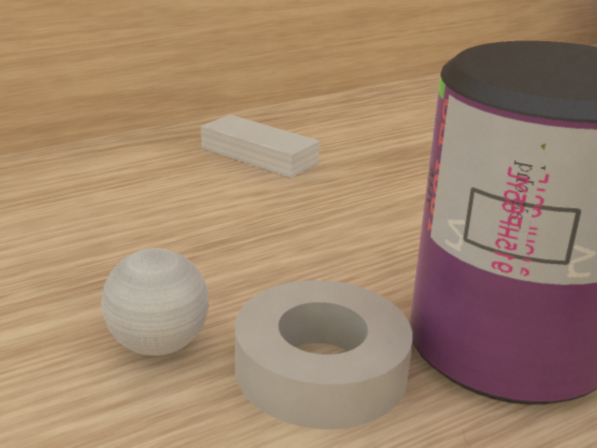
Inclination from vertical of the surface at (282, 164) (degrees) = 0
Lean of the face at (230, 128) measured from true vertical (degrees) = 89
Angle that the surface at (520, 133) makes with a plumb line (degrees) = 0
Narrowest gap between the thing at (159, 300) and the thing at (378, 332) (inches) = 0.5
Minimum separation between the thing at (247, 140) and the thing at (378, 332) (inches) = 5.4
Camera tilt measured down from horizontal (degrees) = 28
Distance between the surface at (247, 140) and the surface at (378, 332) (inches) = 7.8
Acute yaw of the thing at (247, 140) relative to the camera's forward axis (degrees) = 55
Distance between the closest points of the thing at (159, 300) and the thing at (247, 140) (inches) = 5.7
